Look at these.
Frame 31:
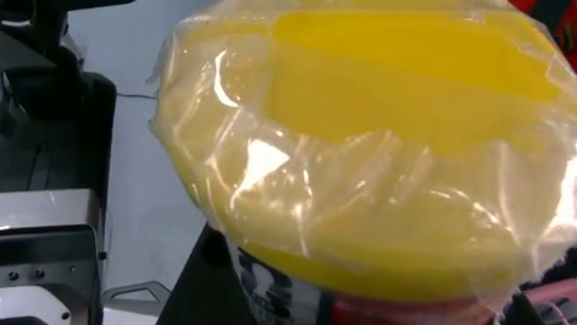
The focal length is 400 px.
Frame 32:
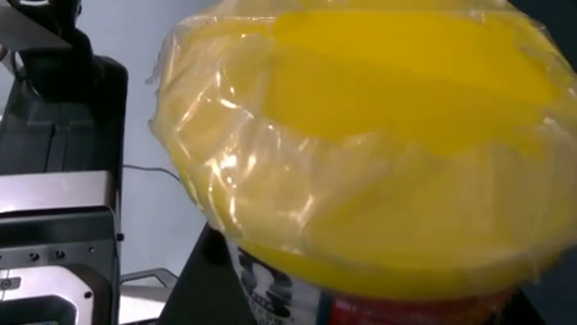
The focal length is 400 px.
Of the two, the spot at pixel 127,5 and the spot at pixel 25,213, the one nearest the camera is the spot at pixel 25,213.
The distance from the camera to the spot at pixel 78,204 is 467 mm.
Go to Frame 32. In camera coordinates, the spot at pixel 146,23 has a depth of 1667 mm.
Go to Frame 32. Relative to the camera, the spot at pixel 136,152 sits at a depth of 1370 mm.
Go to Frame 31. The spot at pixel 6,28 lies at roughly 417 mm from the camera.
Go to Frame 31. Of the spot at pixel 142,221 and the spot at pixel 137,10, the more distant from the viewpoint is the spot at pixel 137,10.
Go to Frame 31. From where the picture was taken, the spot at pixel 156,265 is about 1253 mm away.
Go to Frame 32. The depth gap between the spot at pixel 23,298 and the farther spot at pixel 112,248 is 62 mm.
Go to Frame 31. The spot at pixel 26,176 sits 482 mm from the camera.
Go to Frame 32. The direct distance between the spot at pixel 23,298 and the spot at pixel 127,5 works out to 1628 mm.
